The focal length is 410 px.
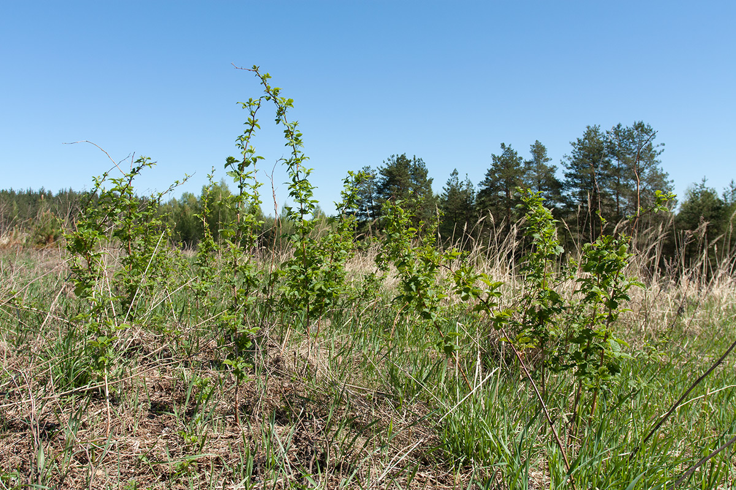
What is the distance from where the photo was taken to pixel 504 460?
1615mm

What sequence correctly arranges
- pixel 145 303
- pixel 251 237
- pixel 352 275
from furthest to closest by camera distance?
pixel 352 275
pixel 145 303
pixel 251 237

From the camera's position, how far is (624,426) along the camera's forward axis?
1912 millimetres

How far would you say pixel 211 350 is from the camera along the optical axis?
2.63m

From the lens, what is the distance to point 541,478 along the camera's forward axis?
1658mm

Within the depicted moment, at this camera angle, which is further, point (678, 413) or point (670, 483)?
point (678, 413)

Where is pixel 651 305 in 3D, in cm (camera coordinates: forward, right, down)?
(347, 241, 52)

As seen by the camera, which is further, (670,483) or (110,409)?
(110,409)

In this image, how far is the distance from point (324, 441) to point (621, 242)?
1663 millimetres

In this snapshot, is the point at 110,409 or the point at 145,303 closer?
the point at 110,409

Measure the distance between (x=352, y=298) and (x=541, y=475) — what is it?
2250mm

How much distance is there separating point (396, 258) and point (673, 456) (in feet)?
5.66

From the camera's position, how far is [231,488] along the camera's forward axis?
1.55 metres

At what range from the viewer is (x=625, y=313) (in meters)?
4.32

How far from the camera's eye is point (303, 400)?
6.91ft

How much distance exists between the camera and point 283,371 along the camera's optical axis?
2.34 m

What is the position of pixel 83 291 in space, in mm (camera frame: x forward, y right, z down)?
(2193, -1533, 250)

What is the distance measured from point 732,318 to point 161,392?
5.63 m

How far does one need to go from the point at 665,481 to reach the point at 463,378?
0.98 meters

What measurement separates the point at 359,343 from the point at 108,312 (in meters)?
1.67

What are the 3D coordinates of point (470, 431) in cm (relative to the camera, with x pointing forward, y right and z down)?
(178, 45, 82)

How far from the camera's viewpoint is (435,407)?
2.07 meters

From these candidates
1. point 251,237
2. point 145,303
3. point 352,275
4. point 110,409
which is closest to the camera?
point 110,409
